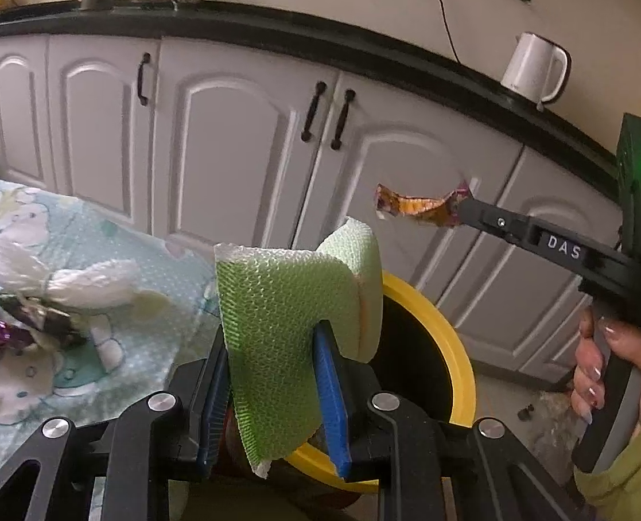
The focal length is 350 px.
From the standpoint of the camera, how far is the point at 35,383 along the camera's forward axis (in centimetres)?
16.9

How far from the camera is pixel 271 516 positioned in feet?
0.79

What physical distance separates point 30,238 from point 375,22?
113.8 centimetres

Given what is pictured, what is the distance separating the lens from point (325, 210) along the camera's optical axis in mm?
778

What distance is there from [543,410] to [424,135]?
881 millimetres

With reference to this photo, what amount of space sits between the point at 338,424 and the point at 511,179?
724 mm

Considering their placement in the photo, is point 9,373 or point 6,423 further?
point 9,373

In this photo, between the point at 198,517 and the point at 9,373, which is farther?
the point at 198,517

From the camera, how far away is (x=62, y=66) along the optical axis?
642 millimetres

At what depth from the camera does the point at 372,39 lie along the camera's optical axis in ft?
3.22

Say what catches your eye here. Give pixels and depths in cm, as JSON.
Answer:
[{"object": "flowered cloth", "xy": [52, 209], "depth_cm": 28.6}, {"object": "white crumpled bag", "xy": [86, 281], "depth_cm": 20.8}, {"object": "yellow-rimmed bin", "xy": [442, 347], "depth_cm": 40.4}, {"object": "green sponge", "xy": [299, 313], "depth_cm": 12.2}, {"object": "crinkled candy wrapper", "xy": [419, 203], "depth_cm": 25.3}]

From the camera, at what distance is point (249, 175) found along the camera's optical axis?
2.503 feet

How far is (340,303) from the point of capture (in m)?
0.14

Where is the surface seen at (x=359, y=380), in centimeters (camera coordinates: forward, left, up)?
(9.2, -1.1, -3.2)

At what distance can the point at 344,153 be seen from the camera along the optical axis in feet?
2.27

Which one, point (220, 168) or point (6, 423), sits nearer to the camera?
point (6, 423)

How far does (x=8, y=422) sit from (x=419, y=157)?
2.380ft

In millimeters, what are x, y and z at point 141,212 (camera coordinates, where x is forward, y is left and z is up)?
(886, 494, 134)
